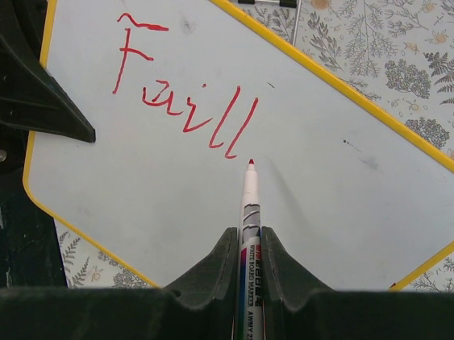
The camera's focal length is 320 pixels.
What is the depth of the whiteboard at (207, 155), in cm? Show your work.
True size ~ 34.7 cm
Opposite edges: (44, 44), (400, 286)
Apparent size = sqrt((400 - 44)**2 + (286 - 44)**2) = 430 px
Depth = focal length * true size / apparent size = 320 * 34.7 / 430 = 25.8 cm
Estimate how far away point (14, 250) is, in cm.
40.8
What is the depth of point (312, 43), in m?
0.463
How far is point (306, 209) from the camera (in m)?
0.250
